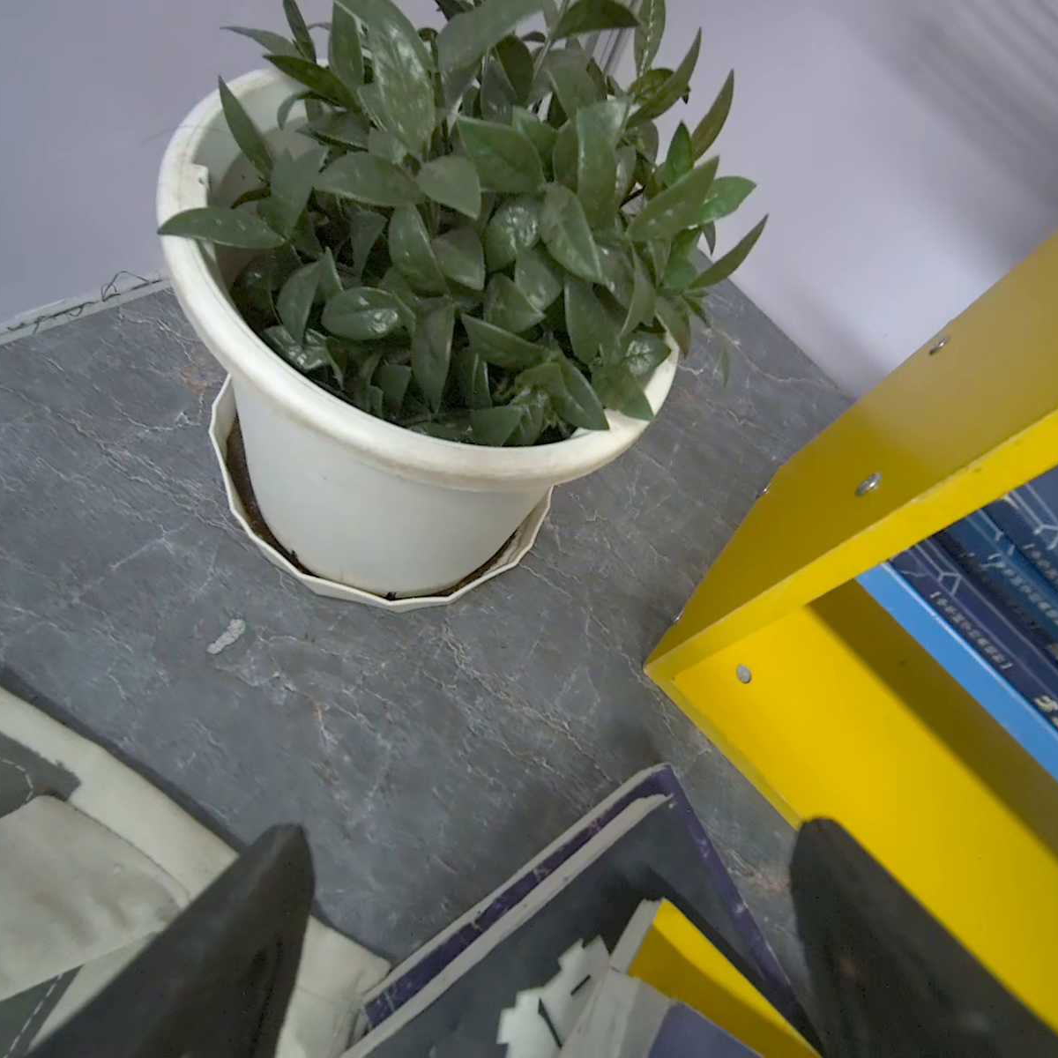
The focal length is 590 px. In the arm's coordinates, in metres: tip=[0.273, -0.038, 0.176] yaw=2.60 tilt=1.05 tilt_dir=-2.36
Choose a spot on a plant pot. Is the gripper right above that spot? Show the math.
Plant pot: pixel (391, 509)
Going straight down, the gripper lands at: (359, 886)
Offset right in the image ≈ -0.018 m, after correcting for the viewing angle (in raw pixels, the point is right of the landing spot)
Offset up in the image ≈ 0.101 m
Image right, in the arm's axes = (cos(yaw), sin(yaw)) = (cos(2.60), sin(2.60)) = (-0.857, 0.516)
Image up, in the arm's axes = (-sin(yaw), cos(yaw)) = (-0.516, -0.857)
Move = offset right × image right + offset up × image up = -0.018 × (-0.857, 0.516) + 0.101 × (-0.516, -0.857) = (-0.037, -0.096) m
New position = tip + move = (0.273, -0.038) + (-0.037, -0.096) = (0.236, -0.134) m
Distance to move = √((-0.037)² + (-0.096)²) = 0.103 m
Lined up (within 0.02 m)? 0.103 ≥ 0.02, so no
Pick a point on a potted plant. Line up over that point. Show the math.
Potted plant: pixel (427, 361)
Going straight down, the gripper lands at: (359, 886)
Offset right in the image ≈ -0.021 m, after correcting for the viewing angle (in raw pixels, the point is right of the landing spot)
Offset up in the image ≈ 0.115 m
Image right, in the arm's axes = (cos(yaw), sin(yaw)) = (cos(2.60), sin(2.60)) = (-0.857, 0.516)
Image up, in the arm's axes = (-sin(yaw), cos(yaw)) = (-0.516, -0.857)
Move = offset right × image right + offset up × image up = -0.021 × (-0.857, 0.516) + 0.115 × (-0.516, -0.857) = (-0.041, -0.109) m
New position = tip + move = (0.273, -0.038) + (-0.041, -0.109) = (0.232, -0.147) m
Distance to move = √((-0.041)² + (-0.109)²) = 0.116 m
Lined up to begin with (within 0.02 m)? 0.116 ≥ 0.02, so no
